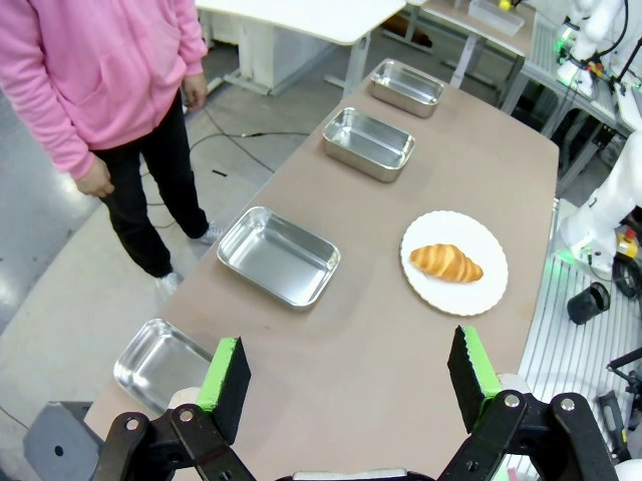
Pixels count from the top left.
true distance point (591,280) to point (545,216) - 0.32 meters
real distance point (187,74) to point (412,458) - 1.04 meters
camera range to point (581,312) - 0.77 meters
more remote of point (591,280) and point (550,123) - point (550,123)
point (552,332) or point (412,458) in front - point (412,458)
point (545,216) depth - 0.76 meters
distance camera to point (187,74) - 0.89 meters
